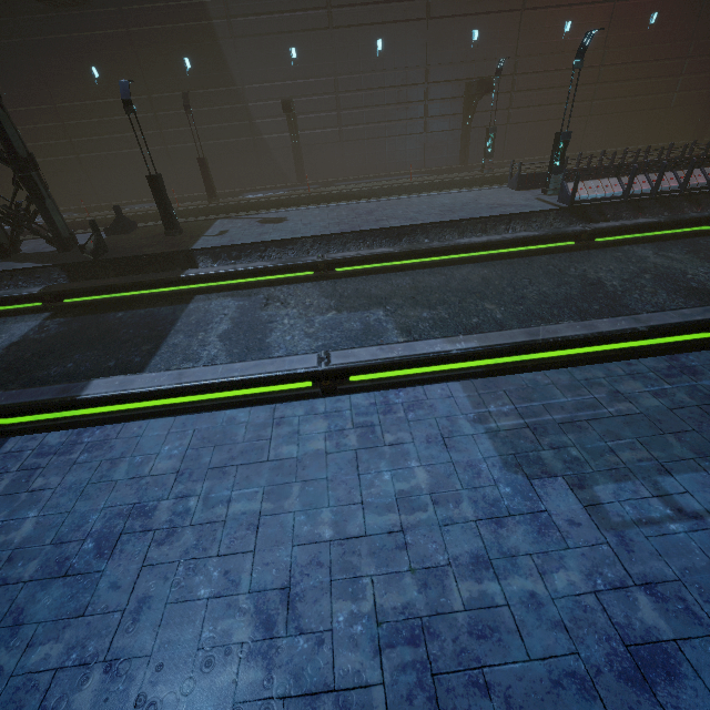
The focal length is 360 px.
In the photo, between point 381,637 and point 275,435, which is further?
point 275,435

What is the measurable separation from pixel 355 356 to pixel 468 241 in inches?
322

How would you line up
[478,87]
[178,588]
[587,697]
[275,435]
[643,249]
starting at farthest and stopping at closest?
[478,87] → [643,249] → [275,435] → [178,588] → [587,697]

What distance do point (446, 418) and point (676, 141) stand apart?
36.4 meters

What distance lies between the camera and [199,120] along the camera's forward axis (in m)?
23.7

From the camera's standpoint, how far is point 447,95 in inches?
951

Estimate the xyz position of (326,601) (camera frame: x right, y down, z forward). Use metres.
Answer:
(-0.28, 2.42, 3.48)

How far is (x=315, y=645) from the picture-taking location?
3207mm

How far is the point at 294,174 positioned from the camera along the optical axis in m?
26.2

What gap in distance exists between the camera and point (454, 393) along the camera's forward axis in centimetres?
582

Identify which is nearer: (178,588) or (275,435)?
(178,588)

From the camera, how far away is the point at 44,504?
471 centimetres

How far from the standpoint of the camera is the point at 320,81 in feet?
75.8

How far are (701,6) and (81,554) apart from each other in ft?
132

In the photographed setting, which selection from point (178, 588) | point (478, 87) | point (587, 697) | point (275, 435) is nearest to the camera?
point (587, 697)

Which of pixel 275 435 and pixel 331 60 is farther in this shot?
pixel 331 60

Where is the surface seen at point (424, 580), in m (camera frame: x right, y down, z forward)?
(0.70, 2.27, 3.57)

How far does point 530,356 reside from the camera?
787 centimetres

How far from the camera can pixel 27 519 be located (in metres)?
4.54

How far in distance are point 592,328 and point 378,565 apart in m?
6.88

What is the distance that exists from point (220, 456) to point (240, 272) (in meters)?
9.14

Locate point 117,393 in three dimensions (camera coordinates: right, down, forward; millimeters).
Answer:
(-4839, 778, 7219)

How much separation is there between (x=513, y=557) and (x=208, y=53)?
2973 cm
